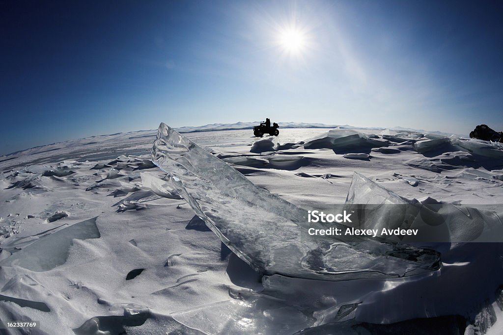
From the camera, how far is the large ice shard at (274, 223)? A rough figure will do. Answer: Around 96 centimetres.
